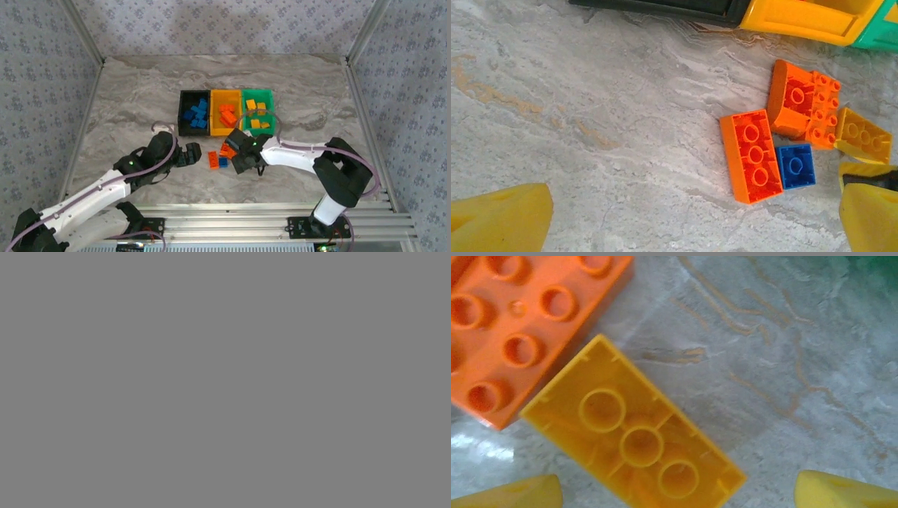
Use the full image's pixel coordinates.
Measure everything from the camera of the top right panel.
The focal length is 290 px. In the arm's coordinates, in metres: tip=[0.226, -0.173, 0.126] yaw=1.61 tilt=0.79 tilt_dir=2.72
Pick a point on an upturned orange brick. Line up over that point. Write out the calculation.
Upturned orange brick: at (753, 155)
Where the gripper would land: (625, 181)
Gap right in the picture ≈ 0.091 m
Gap up in the picture ≈ 0.016 m
Picture right, in the arm's axes = (cos(yaw), sin(yaw)) = (cos(1.61), sin(1.61)) = (-0.039, 0.999)
Picture up, in the arm's axes = (-sin(yaw), cos(yaw)) = (-0.999, -0.039)
Move = gap right × picture right + gap up × picture up = 0.091 × (-0.039, 0.999) + 0.016 × (-0.999, -0.039) = (-0.020, 0.090) m
Target = tip + move = (0.226, -0.173) + (-0.020, 0.090) = (0.206, -0.083) m
Distance to move = √((-0.020)² + 0.090²) = 0.092 m
Lined up to begin with (within 0.02 m)? 0.092 ≥ 0.02, so no
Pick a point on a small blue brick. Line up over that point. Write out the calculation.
Small blue brick: at (795, 166)
Where the gripper would land: (625, 181)
Gap right in the picture ≈ 0.128 m
Gap up in the picture ≈ 0.009 m
Picture right, in the arm's axes = (cos(yaw), sin(yaw)) = (cos(1.61), sin(1.61)) = (-0.039, 0.999)
Picture up, in the arm's axes = (-sin(yaw), cos(yaw)) = (-0.999, -0.039)
Move = gap right × picture right + gap up × picture up = 0.128 × (-0.039, 0.999) + 0.009 × (-0.999, -0.039) = (-0.014, 0.128) m
Target = tip + move = (0.226, -0.173) + (-0.014, 0.128) = (0.212, -0.045) m
Distance to move = √((-0.014)² + 0.128²) = 0.129 m
Lined up to begin with (within 0.02 m)? 0.129 ≥ 0.02, so no
